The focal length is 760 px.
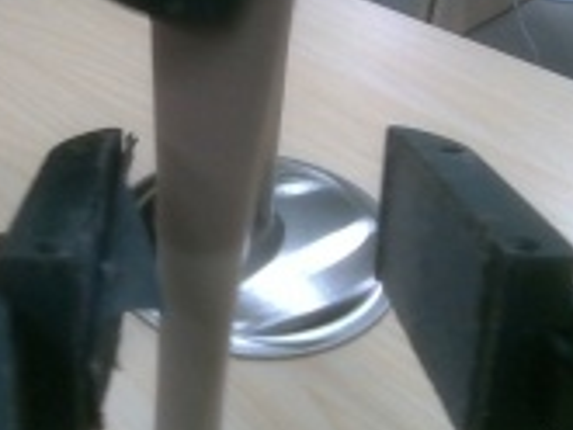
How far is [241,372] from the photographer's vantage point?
0.320 m

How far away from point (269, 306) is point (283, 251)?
0.123 ft

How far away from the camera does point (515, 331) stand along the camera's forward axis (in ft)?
0.257

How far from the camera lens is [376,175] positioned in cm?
43.5

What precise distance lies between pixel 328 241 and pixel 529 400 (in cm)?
29.9

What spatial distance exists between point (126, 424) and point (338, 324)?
10.2cm

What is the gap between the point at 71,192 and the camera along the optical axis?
0.085 meters

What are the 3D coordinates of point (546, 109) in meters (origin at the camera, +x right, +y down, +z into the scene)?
(0.166, -0.070, 0.509)

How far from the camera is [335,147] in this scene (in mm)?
453

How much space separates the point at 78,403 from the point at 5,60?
0.469m

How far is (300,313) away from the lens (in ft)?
1.128

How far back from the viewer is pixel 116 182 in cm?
9.3

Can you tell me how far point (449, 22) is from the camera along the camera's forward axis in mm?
1877

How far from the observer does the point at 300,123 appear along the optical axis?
469mm

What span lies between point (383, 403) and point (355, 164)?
0.161m

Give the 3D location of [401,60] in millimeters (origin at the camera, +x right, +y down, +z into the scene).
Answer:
(80, -111, 544)

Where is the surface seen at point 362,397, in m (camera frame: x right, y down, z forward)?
(0.029, 0.073, 0.319)

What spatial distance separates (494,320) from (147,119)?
39.9 cm
